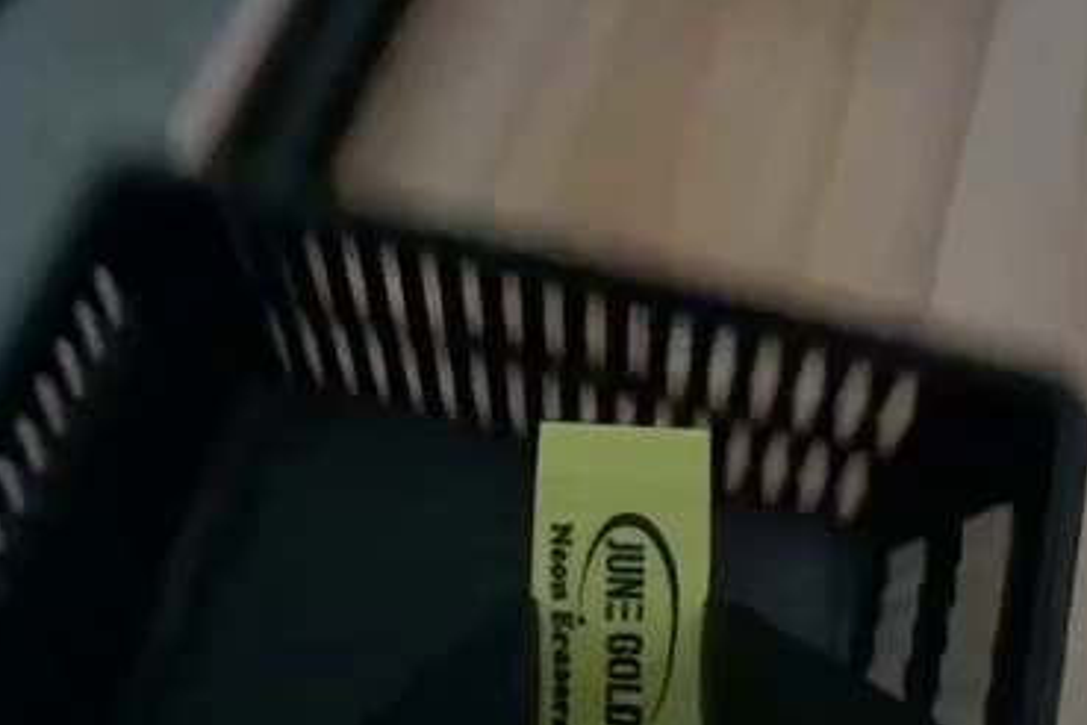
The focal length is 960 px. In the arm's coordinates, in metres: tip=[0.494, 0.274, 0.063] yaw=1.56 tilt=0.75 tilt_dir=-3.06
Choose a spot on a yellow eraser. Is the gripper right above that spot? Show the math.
Yellow eraser: pixel (623, 641)
Going straight down, the gripper lands at: (636, 652)
Offset right in the image: about -0.002 m
Offset up in the image: about 0.000 m
Image right, in the arm's axes = (cos(yaw), sin(yaw)) = (cos(1.56), sin(1.56)) = (0.011, 1.000)
Image up, in the arm's axes = (-sin(yaw), cos(yaw)) = (-1.000, 0.011)
Move = offset right * image right + offset up * image up = -0.002 * (0.011, 1.000) + 0.000 * (-1.000, 0.011) = (0.000, -0.002) m
Goal = tip + move = (0.494, 0.274) + (0.000, -0.002) = (0.494, 0.272) m
Length of the move = sqrt(0.000^2 + (-0.002)^2) = 0.002 m
Lined up (within 0.02 m)? 0.002 < 0.02, so yes
